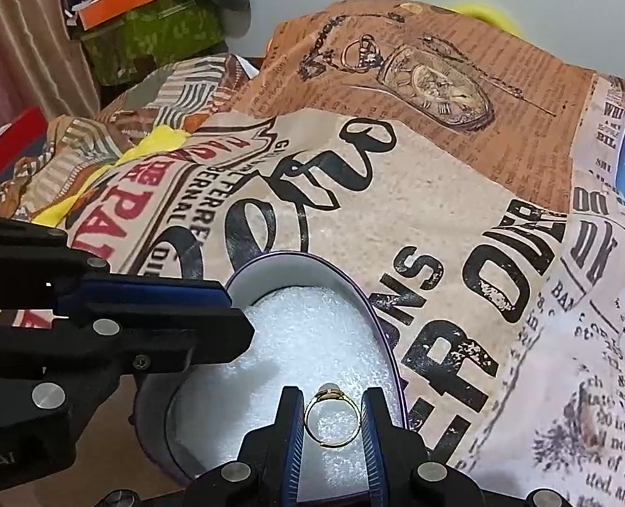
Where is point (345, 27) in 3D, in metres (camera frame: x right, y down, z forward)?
(0.036, -0.271, 0.392)

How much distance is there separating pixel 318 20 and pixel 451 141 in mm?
251

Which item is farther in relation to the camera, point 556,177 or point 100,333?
point 556,177

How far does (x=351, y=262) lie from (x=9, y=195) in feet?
2.710

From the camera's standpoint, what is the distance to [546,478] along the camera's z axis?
0.347 feet

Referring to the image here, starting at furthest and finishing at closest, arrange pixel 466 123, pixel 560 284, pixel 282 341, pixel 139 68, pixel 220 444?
1. pixel 139 68
2. pixel 466 123
3. pixel 560 284
4. pixel 282 341
5. pixel 220 444

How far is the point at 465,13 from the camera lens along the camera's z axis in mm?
934

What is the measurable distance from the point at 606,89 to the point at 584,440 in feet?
1.726

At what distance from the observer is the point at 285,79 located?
0.386 m

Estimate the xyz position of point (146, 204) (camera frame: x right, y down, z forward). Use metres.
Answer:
(-0.105, -0.034, 0.225)

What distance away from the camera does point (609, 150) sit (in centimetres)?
34.5

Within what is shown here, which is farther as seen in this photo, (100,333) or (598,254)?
(598,254)

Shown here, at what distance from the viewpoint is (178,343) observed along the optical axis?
97mm

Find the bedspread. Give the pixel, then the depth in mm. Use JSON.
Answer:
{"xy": [461, 196], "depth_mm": 225}

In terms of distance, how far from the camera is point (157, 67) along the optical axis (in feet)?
3.222

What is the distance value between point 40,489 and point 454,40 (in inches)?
23.86

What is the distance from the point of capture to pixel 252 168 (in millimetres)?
264

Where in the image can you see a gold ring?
[331,421]

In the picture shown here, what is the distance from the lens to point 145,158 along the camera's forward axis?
260mm
